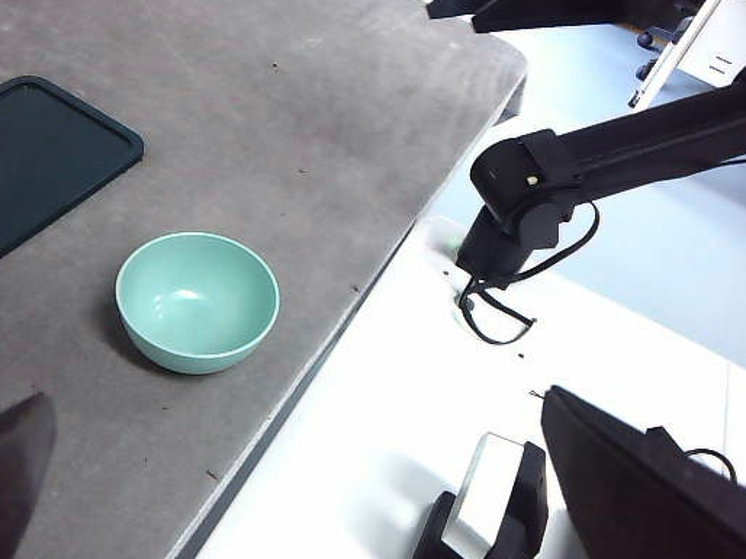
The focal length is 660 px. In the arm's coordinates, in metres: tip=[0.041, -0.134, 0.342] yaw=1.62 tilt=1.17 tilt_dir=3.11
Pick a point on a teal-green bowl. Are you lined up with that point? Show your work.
Teal-green bowl: at (198, 299)
Going straight down, the gripper lands: below the image
Gap right in the image ≈ -0.030 m
Gap up in the image ≈ 0.301 m
Image right, in the arm's axes = (cos(yaw), sin(yaw)) = (cos(1.62), sin(1.62)) = (-0.049, 0.999)
Image up, in the arm's axes = (-sin(yaw), cos(yaw)) = (-0.999, -0.049)
Move = gap right × image right + gap up × image up = -0.030 × (-0.049, 0.999) + 0.301 × (-0.999, -0.049) = (-0.299, -0.045) m
New position = tip + move = (0.041, -0.134) + (-0.299, -0.045) = (-0.258, -0.179) m
Distance to move = √((-0.299)² + (-0.045)²) = 0.302 m
Lined up (within 0.02 m)? 0.302 ≥ 0.02, so no
